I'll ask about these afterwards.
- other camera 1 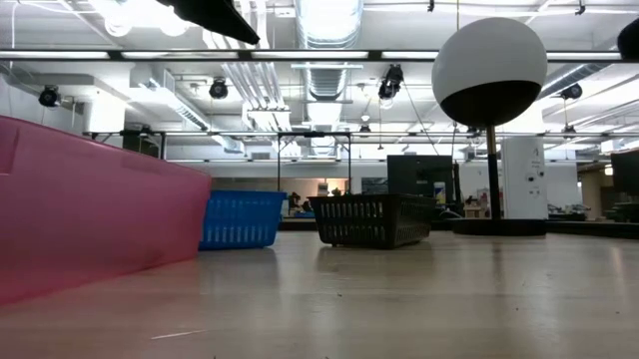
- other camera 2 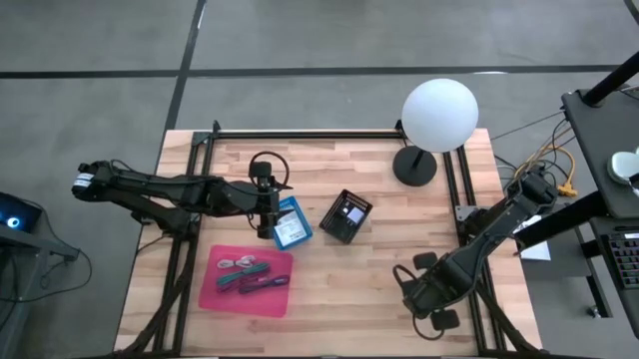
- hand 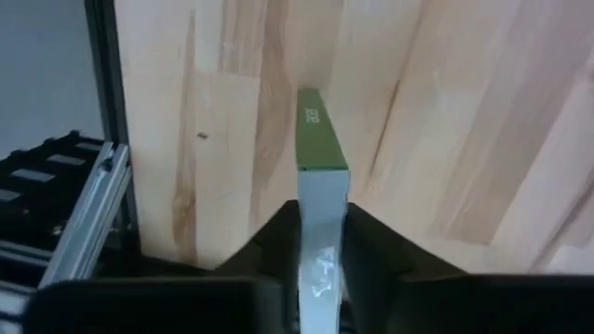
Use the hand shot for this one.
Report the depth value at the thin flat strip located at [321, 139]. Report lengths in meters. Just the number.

0.104

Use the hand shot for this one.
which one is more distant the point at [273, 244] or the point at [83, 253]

point at [83, 253]

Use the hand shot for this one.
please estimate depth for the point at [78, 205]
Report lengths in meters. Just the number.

0.211

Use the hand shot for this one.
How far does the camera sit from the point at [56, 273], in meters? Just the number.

0.196

